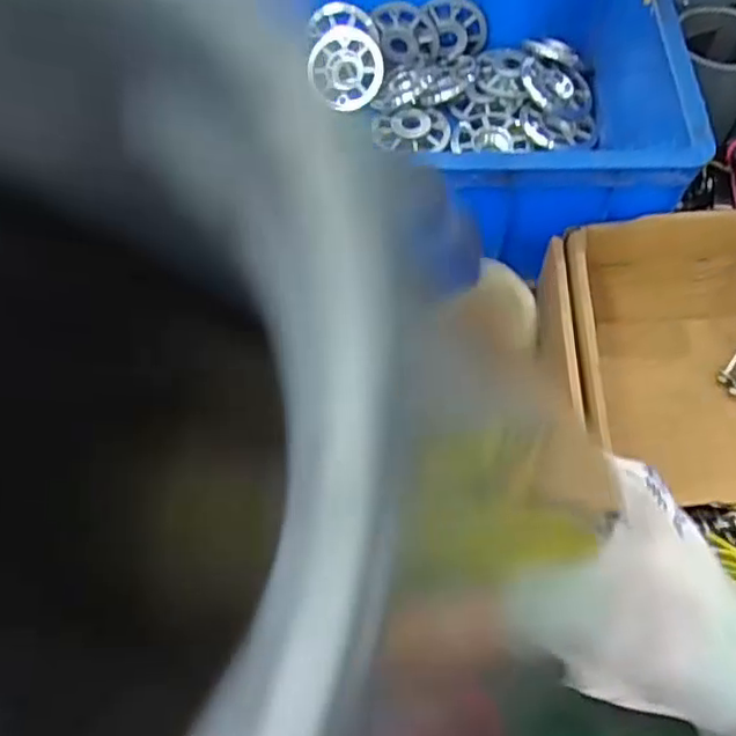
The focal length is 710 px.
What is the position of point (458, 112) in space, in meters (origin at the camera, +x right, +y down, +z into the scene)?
(0.086, -0.241, 0.668)

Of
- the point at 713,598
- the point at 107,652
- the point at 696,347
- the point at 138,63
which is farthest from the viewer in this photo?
the point at 138,63

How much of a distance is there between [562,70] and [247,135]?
0.302m

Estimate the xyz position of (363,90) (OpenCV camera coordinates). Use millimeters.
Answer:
(-4, -262, 669)

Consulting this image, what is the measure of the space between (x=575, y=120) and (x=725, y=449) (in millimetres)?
343

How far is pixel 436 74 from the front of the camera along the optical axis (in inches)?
26.58

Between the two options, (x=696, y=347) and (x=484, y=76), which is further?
(x=484, y=76)

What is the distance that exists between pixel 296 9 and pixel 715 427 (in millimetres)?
525

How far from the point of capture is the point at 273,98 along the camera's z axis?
673 mm

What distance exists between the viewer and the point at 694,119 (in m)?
0.465

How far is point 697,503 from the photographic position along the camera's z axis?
43.3 cm

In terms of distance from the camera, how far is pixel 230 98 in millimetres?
673

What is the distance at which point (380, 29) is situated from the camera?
2.187ft

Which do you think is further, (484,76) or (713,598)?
(484,76)

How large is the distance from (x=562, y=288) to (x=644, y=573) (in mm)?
269

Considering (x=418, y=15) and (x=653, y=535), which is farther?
(x=418, y=15)

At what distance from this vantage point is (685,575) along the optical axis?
239 millimetres

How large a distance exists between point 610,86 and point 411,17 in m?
0.192

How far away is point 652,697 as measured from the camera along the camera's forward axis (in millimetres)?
231

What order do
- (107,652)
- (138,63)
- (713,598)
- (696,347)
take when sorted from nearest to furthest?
(713,598) → (696,347) → (107,652) → (138,63)

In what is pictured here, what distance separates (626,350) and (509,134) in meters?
0.242

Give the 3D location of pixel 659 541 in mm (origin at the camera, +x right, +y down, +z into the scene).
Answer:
(100, 59, 243)

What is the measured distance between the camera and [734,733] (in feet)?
0.747
